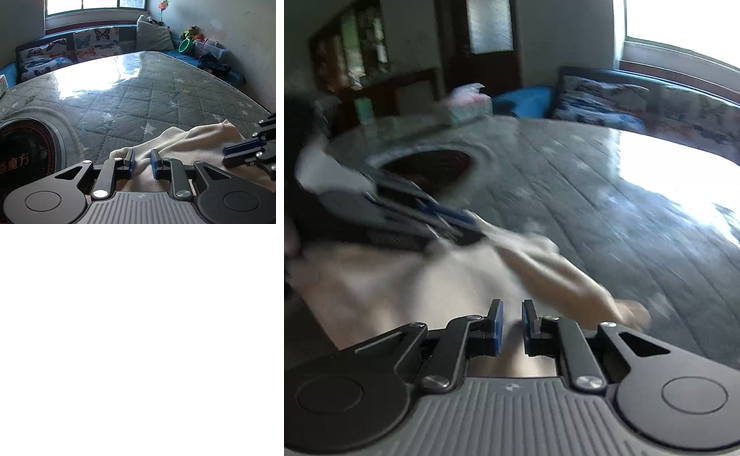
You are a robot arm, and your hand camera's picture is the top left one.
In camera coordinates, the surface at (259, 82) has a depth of 130.7 cm.
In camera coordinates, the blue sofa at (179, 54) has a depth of 182.5 cm.
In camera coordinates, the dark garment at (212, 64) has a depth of 134.4 cm.
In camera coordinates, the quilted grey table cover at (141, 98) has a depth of 29.7 cm.
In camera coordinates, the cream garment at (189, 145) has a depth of 17.0 cm.
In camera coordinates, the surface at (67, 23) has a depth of 184.0 cm.
